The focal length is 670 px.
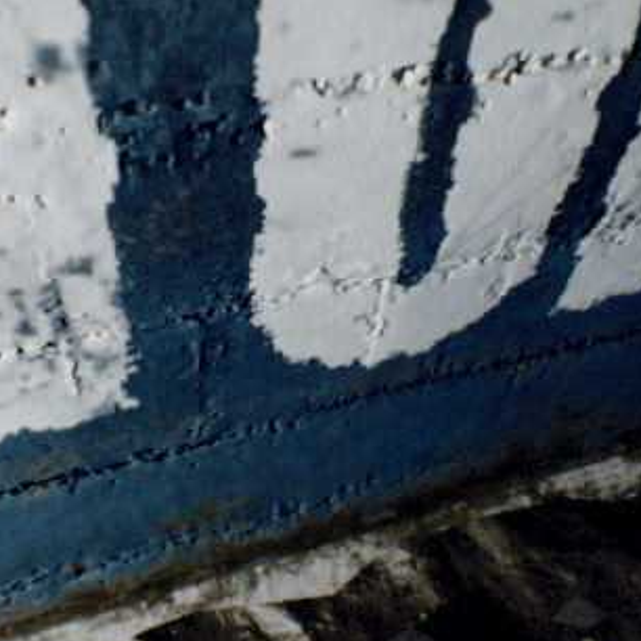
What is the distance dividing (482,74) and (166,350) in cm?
59

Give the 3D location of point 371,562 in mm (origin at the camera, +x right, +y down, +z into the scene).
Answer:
(113, 574, 1647)

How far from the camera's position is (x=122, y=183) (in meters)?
0.79

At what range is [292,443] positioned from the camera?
1303mm

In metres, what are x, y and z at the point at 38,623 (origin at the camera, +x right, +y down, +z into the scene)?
(-0.58, 0.62, 1.35)

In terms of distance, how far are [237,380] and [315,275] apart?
23 centimetres

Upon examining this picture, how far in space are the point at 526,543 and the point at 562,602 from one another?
150mm

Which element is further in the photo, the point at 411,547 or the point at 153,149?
the point at 411,547

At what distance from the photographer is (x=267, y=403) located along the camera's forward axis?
3.91 feet

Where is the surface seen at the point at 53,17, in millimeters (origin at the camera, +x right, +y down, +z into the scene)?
(-269, -304, 636)

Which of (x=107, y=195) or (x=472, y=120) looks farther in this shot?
(x=472, y=120)

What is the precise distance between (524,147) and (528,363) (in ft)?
1.83

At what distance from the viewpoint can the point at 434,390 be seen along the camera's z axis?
4.51 ft

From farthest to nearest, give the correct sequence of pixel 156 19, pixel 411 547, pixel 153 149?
pixel 411 547
pixel 153 149
pixel 156 19

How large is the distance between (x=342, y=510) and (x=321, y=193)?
34.7 inches

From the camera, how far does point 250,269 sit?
0.96m

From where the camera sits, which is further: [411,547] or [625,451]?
[625,451]

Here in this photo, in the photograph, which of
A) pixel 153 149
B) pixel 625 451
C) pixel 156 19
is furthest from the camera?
pixel 625 451

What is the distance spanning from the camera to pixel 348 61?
0.81 metres

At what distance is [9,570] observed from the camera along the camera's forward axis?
1221 mm

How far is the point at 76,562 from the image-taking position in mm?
1288

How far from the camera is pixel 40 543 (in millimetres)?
1203

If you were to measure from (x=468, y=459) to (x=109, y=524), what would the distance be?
2.74 ft
